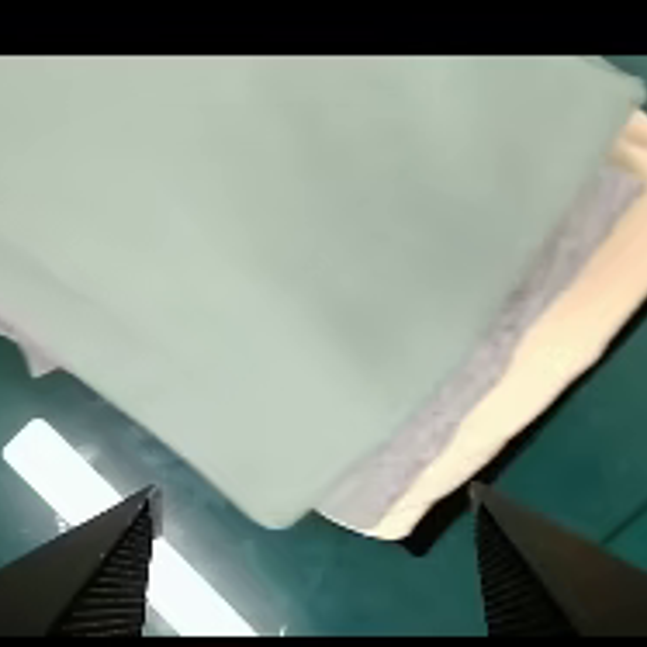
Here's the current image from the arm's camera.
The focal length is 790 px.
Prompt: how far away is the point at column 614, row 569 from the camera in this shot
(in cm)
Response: 12.5

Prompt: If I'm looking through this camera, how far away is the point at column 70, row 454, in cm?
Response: 38.5

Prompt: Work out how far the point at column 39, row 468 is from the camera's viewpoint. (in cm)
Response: 38.5

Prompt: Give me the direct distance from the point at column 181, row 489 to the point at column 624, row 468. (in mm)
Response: 221

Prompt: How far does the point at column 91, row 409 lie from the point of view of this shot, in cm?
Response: 38.4

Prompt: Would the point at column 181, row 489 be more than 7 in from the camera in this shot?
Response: Yes.

